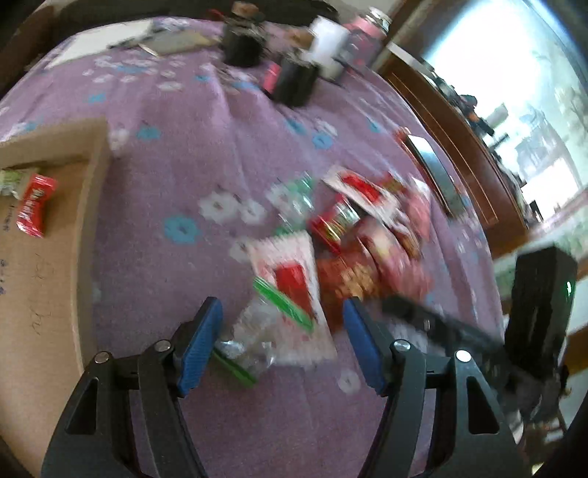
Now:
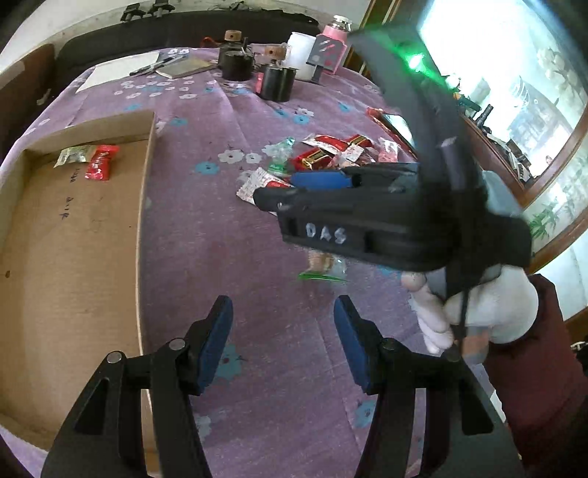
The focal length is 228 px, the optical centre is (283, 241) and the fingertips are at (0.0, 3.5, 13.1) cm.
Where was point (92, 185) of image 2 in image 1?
[27, 242]
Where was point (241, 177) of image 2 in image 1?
[234, 251]
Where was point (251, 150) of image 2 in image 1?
[250, 195]
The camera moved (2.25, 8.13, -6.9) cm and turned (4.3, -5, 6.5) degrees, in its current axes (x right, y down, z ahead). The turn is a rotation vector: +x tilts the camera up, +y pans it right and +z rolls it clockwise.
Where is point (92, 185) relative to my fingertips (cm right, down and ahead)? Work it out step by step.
In image 1: (27, 242)
Lens distortion: too large to triangulate
Estimated depth ≈ 15.8 cm
Right of the camera ≈ -18.5 cm
Down from the camera ≈ -5.4 cm
Offset = (right, down, depth) − fingertips = (-18.5, -5.4, 15.8) − (0.0, 3.5, 13.1) = (-18.5, -8.9, 2.7) cm
Is that point where the fingertips would close? no
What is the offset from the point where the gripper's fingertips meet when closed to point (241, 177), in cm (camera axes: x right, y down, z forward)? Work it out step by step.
In image 1: (234, 251)
Lens distortion: small
Corrected for the turn = (234, 251) rotated by (-4.3, 5, -6.5) degrees = (257, 272)
Shift in y = 272 − 177 = 95 px
Pixels from centre = 272 − 241 = 31 px
Depth = (focal length × move down − pixels from centre × move ahead) / shift = (228 × 8.13 − 31 × (-6.9)) / 95 = (1853.64 − (-213.9)) / 95 = 2067.54 / 95 = 21.8 cm
Right of the camera ≈ -4.1 cm
Down from the camera ≈ -6.4 cm
Offset = (right, down, depth) − fingertips = (-4.1, -6.4, 21.8) − (0.0, 3.5, 13.1) = (-4.1, -9.9, 8.7) cm
Is that point where the fingertips would close? no
